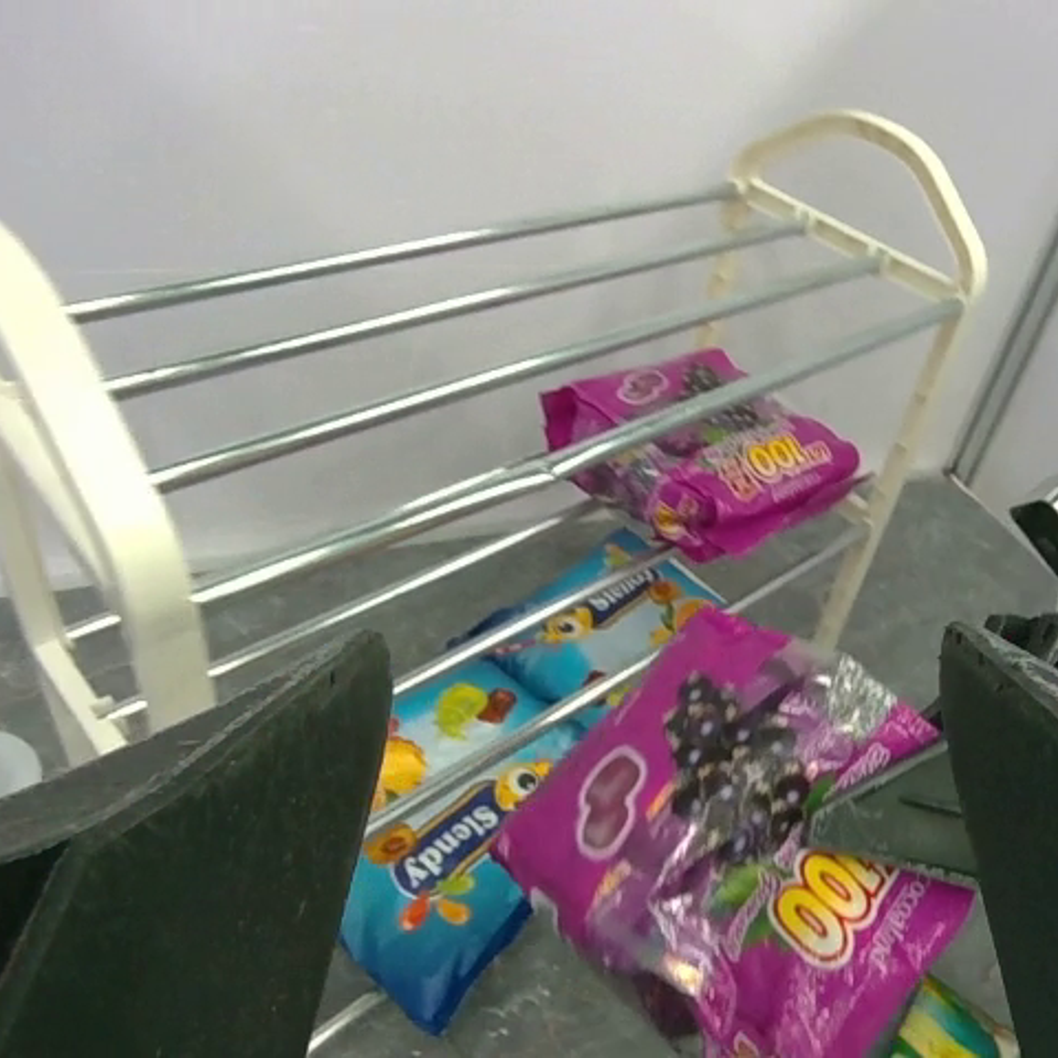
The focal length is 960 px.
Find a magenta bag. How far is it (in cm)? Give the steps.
Position in the image: (792, 935)
Edges: (607, 716), (923, 977)
Apparent size = sqrt((923 - 607)^2 + (977 - 716)^2) = 410 px
Real size ≈ 14.3 cm
Distance from the camera = focal length * real size / apparent size = 960 * 14.3 / 410 = 33.5 cm
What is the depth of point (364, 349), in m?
0.720
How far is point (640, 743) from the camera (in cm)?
35.6
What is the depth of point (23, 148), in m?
0.554
